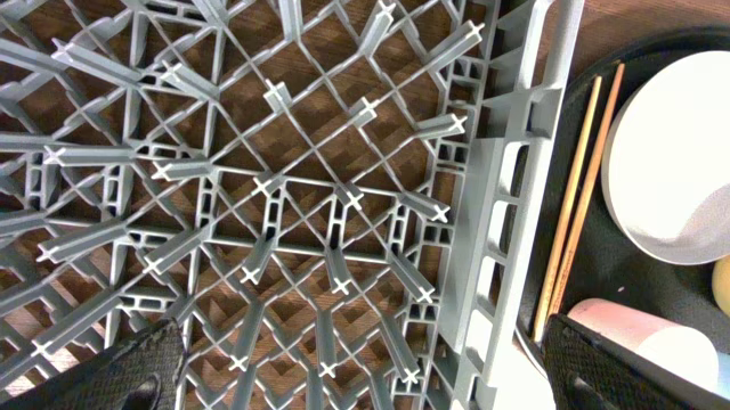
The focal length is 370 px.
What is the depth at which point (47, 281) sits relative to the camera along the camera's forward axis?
0.885ft

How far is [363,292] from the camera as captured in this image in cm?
29.4

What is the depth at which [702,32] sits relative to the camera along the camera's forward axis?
31.2cm

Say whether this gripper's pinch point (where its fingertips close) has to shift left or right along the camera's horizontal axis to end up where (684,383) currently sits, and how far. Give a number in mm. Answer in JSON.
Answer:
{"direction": "right", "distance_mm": 54}

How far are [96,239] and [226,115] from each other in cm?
11.9

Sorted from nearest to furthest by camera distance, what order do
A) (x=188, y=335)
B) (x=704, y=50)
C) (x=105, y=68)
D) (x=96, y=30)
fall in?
(x=105, y=68) → (x=96, y=30) → (x=188, y=335) → (x=704, y=50)

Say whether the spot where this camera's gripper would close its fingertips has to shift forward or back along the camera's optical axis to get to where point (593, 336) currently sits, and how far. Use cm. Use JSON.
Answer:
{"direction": "back", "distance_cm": 1.7}

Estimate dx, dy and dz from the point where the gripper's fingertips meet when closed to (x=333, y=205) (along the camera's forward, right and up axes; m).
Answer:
(0.195, -0.024, 0.034)

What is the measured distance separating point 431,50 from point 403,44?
0.112ft

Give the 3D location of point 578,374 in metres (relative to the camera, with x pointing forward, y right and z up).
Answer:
(0.081, 0.047, -0.037)

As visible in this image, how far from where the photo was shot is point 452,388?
0.927 ft

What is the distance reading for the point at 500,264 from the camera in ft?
0.870

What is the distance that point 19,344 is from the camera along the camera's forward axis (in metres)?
0.270

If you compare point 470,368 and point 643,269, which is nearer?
point 470,368

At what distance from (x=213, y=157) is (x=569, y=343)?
255mm

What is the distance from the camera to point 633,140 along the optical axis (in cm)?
33.1

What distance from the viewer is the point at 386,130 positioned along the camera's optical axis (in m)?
0.304

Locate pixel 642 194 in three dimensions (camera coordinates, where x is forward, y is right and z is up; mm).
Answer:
(341, 257, 11)

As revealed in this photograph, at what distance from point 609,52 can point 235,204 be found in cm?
34.3

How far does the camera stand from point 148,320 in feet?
0.934

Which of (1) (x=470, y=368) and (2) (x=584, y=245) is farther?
(2) (x=584, y=245)

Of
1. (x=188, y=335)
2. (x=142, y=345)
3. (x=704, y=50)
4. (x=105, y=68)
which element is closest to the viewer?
(x=142, y=345)

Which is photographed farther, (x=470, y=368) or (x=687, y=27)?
(x=687, y=27)

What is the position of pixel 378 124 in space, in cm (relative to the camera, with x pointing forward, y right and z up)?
(30.2, 1.0, 6.6)

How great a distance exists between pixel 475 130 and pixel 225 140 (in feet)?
0.641

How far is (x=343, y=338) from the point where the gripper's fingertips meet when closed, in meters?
0.242

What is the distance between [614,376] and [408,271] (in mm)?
203
